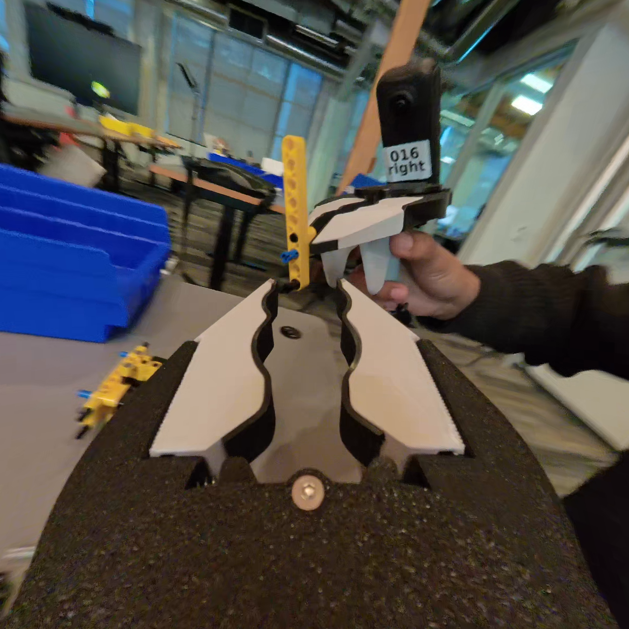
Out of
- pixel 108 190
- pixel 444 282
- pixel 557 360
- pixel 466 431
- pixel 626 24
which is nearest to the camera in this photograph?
pixel 466 431

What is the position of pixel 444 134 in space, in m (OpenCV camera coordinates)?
(2.260, -3.119, 4.925)

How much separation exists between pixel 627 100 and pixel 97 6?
23.053 feet

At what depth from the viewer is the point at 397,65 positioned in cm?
212.0

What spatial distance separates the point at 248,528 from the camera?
47mm

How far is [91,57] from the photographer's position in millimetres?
3738

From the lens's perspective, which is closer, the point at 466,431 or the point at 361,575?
the point at 361,575

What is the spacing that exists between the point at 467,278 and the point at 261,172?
2.085 metres

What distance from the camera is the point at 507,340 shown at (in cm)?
32.7

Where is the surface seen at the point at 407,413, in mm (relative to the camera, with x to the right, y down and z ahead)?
(23, 25, 71)

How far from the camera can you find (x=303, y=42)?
14.455 feet

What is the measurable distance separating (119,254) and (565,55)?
11.736 ft

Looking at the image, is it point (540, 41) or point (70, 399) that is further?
point (540, 41)

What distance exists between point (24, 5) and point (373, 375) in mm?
6241

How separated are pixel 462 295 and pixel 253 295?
23.0cm

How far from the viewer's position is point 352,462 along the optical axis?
25.6cm

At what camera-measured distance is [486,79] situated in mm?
3167

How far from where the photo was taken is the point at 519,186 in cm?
241.3

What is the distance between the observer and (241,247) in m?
2.517

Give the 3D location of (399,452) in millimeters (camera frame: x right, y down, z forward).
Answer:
(19, 31, 64)

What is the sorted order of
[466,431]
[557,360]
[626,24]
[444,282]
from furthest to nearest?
[626,24], [557,360], [444,282], [466,431]

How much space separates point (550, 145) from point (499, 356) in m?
1.814

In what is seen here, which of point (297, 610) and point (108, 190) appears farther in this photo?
point (108, 190)
